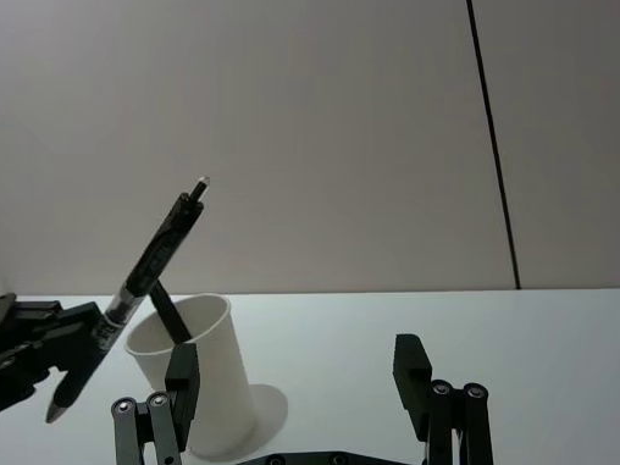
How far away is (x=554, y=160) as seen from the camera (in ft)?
1.421

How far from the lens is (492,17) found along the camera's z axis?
1.319 feet

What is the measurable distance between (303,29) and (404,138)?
0.489 feet

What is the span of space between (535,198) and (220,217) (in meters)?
0.371

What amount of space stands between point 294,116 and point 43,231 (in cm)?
54.6

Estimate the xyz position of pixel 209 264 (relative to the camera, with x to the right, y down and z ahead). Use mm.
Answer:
(-142, 44, 675)

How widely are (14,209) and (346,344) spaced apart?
665 mm

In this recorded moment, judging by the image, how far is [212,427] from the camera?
378 millimetres

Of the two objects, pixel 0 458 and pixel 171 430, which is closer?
pixel 171 430

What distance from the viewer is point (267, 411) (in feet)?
1.406

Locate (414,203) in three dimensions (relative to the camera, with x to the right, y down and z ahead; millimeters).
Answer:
(108, -31, 508)

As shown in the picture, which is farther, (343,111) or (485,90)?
(343,111)

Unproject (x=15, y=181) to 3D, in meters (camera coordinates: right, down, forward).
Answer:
(-0.497, -0.086, 0.778)

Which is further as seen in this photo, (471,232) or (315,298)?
(315,298)

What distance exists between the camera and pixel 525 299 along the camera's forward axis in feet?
1.576

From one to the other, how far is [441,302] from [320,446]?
0.210 metres

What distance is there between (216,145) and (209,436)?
1.101 feet

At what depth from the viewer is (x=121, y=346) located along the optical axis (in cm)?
61.6

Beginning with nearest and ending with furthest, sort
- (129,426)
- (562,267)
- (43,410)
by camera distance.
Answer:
1. (129,426)
2. (562,267)
3. (43,410)

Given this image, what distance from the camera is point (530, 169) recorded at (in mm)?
445

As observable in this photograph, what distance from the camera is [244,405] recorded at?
0.395 metres

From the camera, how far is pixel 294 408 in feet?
1.396

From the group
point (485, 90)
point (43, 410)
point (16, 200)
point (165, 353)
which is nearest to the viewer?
point (165, 353)
